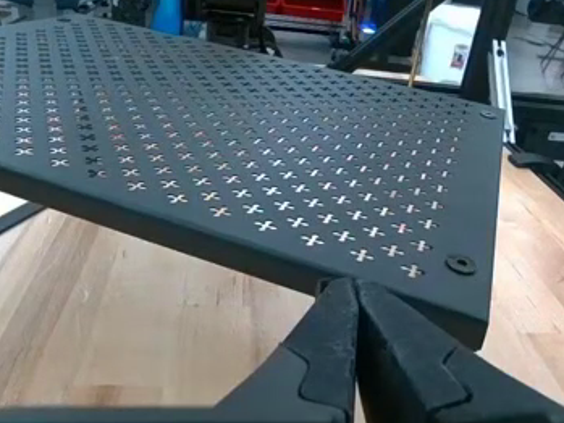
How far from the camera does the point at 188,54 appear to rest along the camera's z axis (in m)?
0.315

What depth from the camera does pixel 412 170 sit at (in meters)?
0.205

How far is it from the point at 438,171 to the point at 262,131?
0.245ft

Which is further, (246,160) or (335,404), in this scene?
(246,160)

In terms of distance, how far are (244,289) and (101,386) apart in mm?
111

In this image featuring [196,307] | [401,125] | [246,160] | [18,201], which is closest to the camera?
[246,160]

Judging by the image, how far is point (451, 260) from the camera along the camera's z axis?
0.150 meters

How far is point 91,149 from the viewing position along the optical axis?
0.635 ft

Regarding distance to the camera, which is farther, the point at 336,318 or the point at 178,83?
the point at 178,83

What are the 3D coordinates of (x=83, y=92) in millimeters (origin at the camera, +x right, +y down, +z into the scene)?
(-89, -53, 239)

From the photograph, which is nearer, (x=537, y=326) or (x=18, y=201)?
(x=537, y=326)

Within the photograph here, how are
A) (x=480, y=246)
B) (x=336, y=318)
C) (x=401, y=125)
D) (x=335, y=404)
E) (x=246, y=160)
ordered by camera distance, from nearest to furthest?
(x=335, y=404), (x=336, y=318), (x=480, y=246), (x=246, y=160), (x=401, y=125)

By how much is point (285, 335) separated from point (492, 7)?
59.8 centimetres

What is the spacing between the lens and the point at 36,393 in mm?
262

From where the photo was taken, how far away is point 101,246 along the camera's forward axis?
0.373 meters

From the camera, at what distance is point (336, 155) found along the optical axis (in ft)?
0.683

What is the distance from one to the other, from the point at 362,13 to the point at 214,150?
161.79 inches

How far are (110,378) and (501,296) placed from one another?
272mm

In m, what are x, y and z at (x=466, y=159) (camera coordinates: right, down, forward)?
(0.080, -0.023, 0.223)

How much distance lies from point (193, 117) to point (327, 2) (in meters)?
4.134

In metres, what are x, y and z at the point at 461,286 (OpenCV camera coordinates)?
(0.050, 0.021, 0.142)

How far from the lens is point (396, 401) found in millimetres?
73

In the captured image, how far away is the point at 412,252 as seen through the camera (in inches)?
6.03
